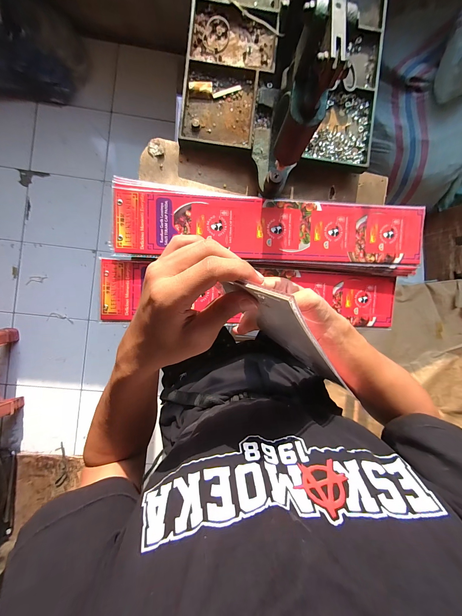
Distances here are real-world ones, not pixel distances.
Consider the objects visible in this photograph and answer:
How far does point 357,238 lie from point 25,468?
164.2cm

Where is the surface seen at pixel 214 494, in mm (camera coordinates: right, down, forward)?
(-13, 151, 200)

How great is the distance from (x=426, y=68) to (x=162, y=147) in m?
1.099

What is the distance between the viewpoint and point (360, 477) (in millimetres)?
213

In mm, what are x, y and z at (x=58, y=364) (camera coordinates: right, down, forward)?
(-832, 273, 1201)

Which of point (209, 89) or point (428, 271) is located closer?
point (209, 89)

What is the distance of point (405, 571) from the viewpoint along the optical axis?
0.156m

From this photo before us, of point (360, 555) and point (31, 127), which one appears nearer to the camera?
point (360, 555)

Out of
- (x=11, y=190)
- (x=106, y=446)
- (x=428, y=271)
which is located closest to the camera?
(x=106, y=446)

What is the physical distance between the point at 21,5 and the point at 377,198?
1697mm

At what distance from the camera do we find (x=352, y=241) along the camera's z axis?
18.88 inches

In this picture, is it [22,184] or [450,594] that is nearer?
[450,594]

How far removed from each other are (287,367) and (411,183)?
3.405 ft

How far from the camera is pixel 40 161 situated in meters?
1.179

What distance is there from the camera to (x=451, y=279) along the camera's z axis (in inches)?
46.79

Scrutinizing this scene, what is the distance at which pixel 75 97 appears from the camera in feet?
3.837

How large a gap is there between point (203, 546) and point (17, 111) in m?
1.751

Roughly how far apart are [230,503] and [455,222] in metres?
1.562

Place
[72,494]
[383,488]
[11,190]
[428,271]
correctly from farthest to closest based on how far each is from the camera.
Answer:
[428,271] → [11,190] → [72,494] → [383,488]

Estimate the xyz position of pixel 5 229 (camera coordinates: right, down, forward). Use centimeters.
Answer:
(-106.0, -36.8, 116.7)

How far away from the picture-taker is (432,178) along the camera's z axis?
3.404 ft

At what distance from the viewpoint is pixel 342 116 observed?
48.3cm

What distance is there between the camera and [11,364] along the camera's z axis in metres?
1.170
